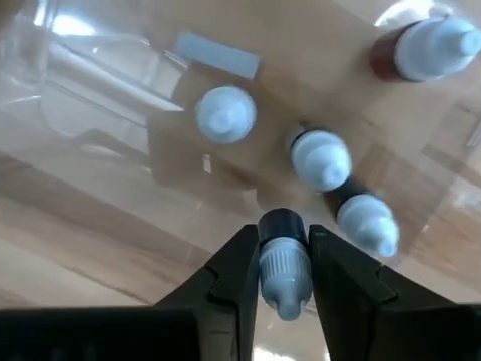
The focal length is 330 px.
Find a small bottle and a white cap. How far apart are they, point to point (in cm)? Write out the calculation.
Small bottle: pixel (320, 154), depth ≈ 9.7 cm
White cap: pixel (225, 108), depth ≈ 9.4 cm
Gap across the image ≈ 3.1 cm
Depth gap = 9.7 - 9.4 = 0.3 cm
Distance = sqrt(gap across the image^2 + depth gap^2) = sqrt(3.1^2 + 0.3^2) = 3.1 cm
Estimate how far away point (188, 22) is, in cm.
12.7
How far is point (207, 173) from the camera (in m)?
0.145
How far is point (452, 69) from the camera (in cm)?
9.0
